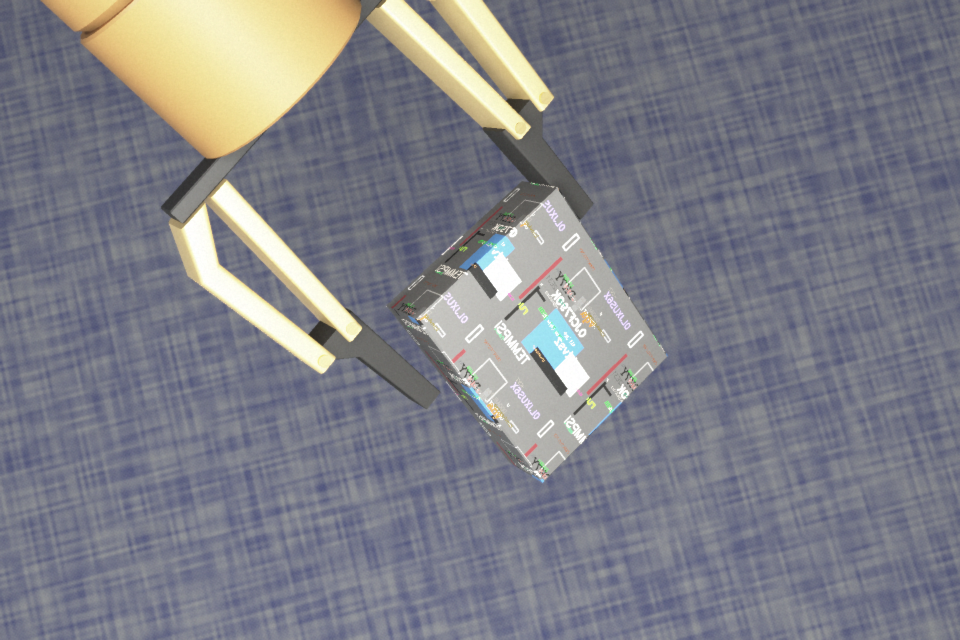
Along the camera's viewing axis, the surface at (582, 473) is 74.7 cm out.
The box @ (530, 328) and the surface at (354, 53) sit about 40.7 cm from each other.
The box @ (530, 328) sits 43.8 cm from the camera.
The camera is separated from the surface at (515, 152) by 43.3 cm.
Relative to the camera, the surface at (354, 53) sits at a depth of 78.5 cm.
